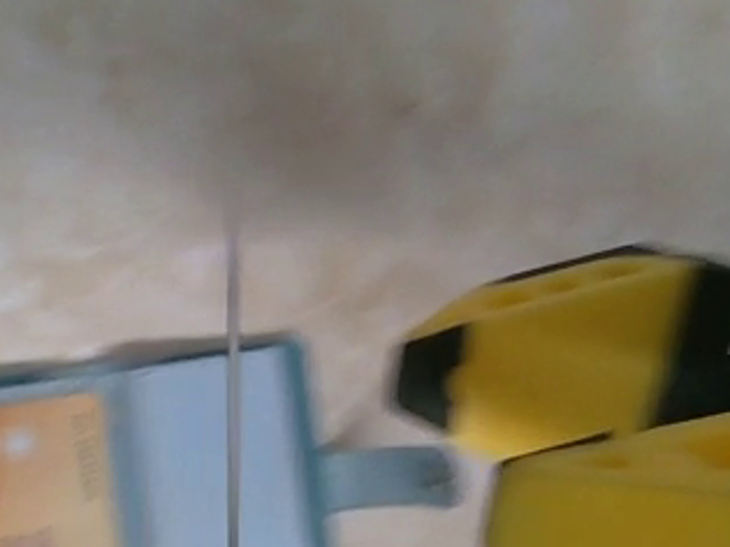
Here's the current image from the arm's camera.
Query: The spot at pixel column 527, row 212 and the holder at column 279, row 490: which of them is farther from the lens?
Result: the spot at pixel column 527, row 212
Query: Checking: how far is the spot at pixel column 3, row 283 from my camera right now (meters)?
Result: 0.248 m
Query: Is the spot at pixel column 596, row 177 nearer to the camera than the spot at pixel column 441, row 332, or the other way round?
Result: the spot at pixel column 441, row 332
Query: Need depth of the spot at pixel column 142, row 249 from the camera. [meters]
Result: 0.282 m
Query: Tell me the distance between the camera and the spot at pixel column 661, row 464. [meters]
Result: 0.116 m
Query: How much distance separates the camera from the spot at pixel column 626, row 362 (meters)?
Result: 0.191 m
